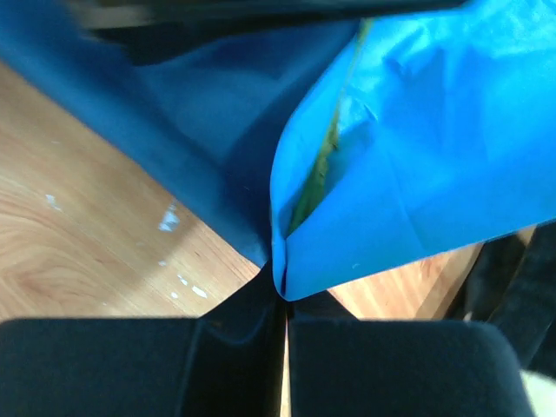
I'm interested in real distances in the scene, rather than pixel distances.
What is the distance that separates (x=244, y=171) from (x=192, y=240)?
43 mm

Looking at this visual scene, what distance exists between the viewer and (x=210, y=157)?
17.2 cm

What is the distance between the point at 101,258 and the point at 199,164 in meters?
0.057

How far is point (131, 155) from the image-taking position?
15.4cm

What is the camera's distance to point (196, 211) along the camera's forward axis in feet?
0.543

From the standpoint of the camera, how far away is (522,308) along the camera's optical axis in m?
0.308

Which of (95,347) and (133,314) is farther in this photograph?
(133,314)

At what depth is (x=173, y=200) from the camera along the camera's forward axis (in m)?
0.177

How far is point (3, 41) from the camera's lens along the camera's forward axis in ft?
0.406

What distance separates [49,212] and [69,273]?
0.026 metres

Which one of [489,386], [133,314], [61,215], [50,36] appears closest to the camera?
[489,386]

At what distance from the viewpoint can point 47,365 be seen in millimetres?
33

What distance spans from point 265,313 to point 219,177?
0.100 metres

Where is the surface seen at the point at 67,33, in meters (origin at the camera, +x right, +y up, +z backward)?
(-0.073, 0.061, -0.135)

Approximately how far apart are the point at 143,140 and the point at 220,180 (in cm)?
3.6

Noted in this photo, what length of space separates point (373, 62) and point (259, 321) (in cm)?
13.9

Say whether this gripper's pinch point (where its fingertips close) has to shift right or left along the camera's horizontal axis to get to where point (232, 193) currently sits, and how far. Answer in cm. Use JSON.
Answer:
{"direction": "left", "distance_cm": 2.6}

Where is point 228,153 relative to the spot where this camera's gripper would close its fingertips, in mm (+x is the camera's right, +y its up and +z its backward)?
(-28, 44, -26)

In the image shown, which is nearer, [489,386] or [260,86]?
[489,386]

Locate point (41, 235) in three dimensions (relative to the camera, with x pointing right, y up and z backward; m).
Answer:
(-0.090, -0.010, -0.148)

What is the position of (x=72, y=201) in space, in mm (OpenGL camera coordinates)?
(-80, 3, -152)

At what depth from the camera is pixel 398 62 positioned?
0.171 metres

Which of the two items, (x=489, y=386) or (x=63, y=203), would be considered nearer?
(x=489, y=386)

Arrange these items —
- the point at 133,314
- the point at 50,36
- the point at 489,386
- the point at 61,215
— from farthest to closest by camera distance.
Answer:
1. the point at 133,314
2. the point at 61,215
3. the point at 50,36
4. the point at 489,386

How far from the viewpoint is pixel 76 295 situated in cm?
16.0

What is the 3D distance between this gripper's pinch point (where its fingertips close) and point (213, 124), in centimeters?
7.0

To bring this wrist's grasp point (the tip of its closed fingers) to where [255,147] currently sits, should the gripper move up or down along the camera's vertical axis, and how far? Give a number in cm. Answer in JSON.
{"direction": "up", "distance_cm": 4.8}
